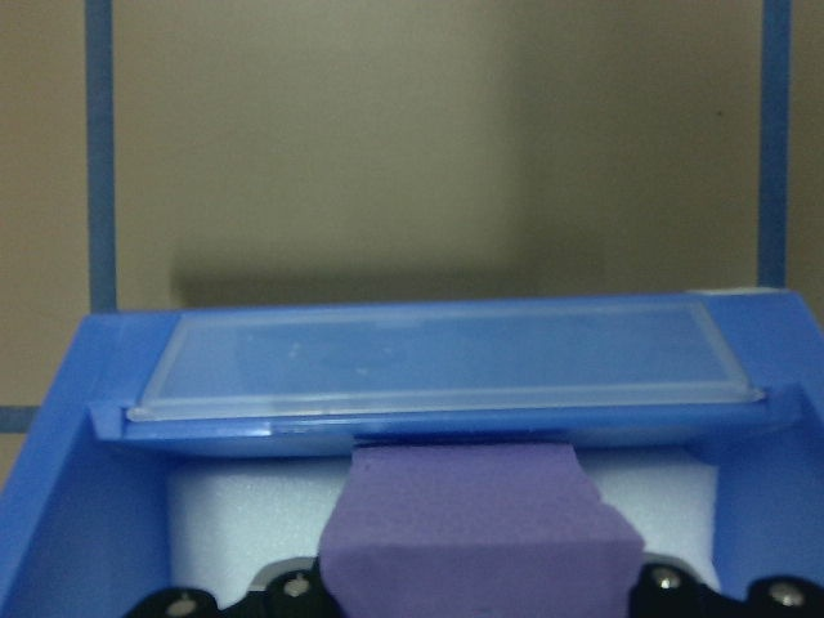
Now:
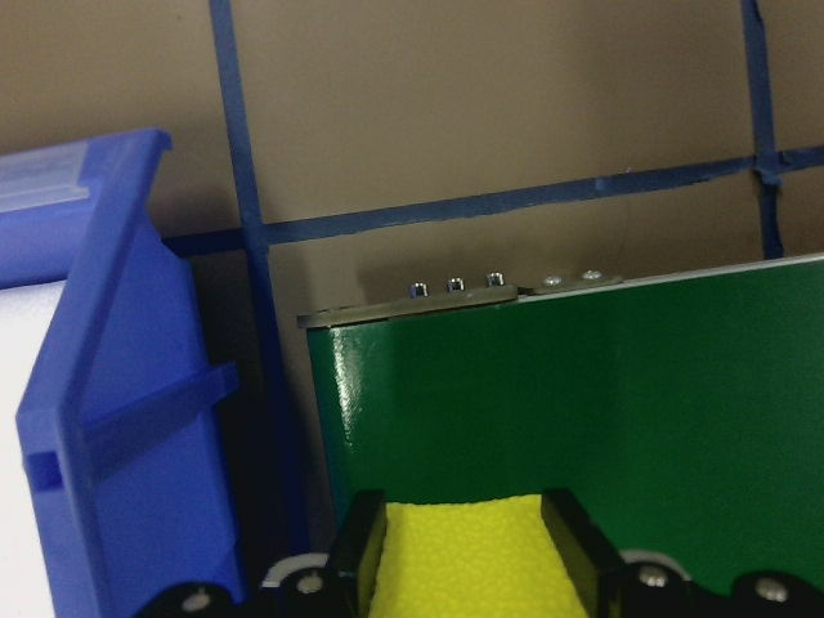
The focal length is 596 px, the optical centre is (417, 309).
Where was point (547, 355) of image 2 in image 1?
out of view
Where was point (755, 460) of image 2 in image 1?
out of view
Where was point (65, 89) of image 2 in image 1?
[544, 190]
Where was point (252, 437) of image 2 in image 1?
out of view
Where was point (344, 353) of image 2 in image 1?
out of view
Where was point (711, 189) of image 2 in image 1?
out of view
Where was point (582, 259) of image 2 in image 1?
out of view
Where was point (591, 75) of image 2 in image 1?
out of view
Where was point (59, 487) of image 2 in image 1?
out of view
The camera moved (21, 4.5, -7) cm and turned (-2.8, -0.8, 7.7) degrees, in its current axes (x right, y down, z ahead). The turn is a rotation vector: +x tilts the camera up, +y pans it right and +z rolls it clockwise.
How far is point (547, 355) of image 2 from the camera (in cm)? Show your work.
Same point in image 1: out of view, so can't triangulate
Estimated depth: about 21.4 cm
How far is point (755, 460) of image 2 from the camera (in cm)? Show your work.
Same point in image 1: out of view, so can't triangulate
Estimated depth: about 21.3 cm
